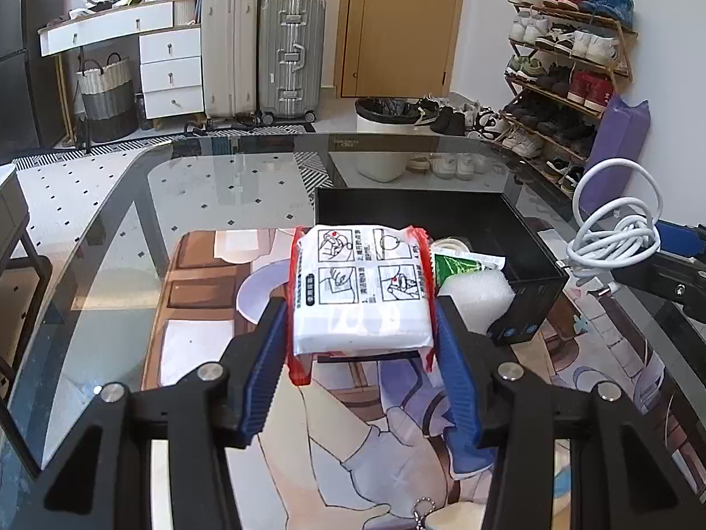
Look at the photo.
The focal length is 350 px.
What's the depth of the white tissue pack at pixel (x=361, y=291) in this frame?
The z-distance from the camera to the white tissue pack at pixel (x=361, y=291) is 0.113 meters.
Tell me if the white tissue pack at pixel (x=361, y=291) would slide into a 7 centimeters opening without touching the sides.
Yes
